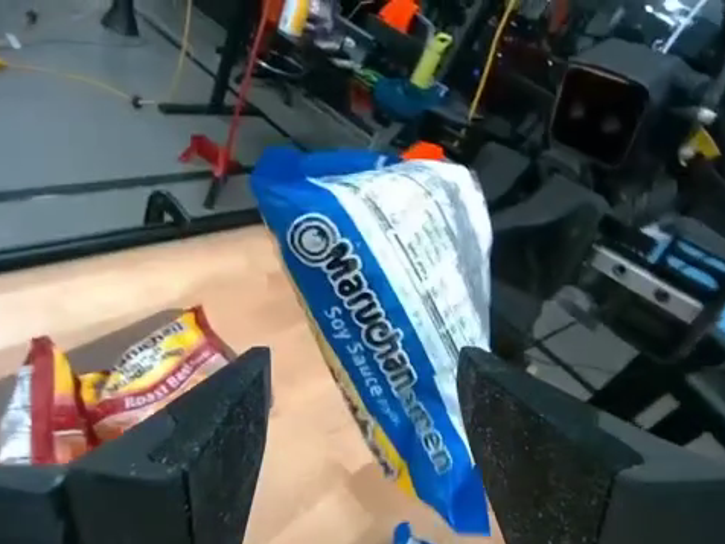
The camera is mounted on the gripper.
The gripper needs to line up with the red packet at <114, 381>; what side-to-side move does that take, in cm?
left 17.1 cm
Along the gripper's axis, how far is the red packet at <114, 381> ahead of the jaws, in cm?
24.0 cm
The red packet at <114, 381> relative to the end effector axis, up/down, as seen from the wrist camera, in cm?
down 15.3 cm
